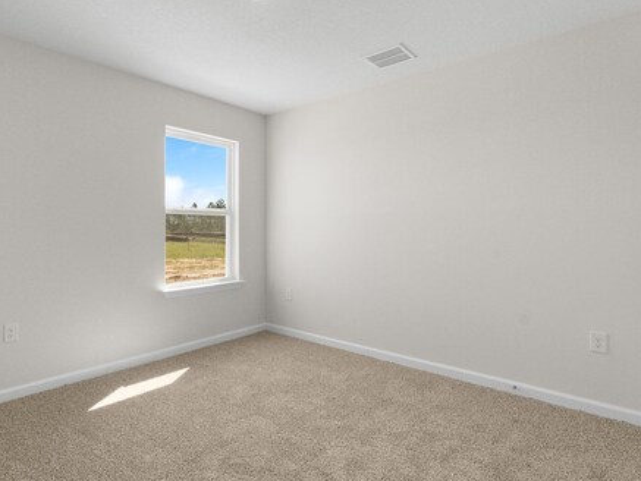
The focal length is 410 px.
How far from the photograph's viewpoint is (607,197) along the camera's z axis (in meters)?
2.68

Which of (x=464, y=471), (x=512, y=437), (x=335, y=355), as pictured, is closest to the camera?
(x=464, y=471)

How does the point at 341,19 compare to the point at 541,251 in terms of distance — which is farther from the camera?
the point at 541,251

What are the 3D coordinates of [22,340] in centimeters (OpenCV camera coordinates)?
(-198, 67, 250)

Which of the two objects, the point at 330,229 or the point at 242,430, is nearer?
the point at 242,430

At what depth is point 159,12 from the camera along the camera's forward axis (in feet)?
7.33

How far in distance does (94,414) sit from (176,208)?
5.99 ft

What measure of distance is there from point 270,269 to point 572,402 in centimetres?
274

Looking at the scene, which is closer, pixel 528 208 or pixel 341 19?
pixel 341 19

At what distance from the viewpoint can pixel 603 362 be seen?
8.89ft

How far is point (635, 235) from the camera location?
2.60 metres

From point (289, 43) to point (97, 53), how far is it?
135 centimetres

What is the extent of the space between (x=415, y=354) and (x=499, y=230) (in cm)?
116

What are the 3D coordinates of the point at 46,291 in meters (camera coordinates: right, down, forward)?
(-1.90, 0.35, 2.62)

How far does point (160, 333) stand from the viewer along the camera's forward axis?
11.1 ft

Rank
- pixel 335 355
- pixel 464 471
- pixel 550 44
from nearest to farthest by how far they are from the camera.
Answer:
pixel 464 471 → pixel 550 44 → pixel 335 355

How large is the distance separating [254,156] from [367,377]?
2.44 m

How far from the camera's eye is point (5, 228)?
241cm

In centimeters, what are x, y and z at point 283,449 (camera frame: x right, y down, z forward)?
(-20, 105, 208)

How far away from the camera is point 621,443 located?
2351 millimetres

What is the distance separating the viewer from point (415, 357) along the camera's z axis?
3450 mm

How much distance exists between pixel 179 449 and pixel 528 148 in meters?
2.81

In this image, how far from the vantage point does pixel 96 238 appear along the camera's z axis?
114 inches
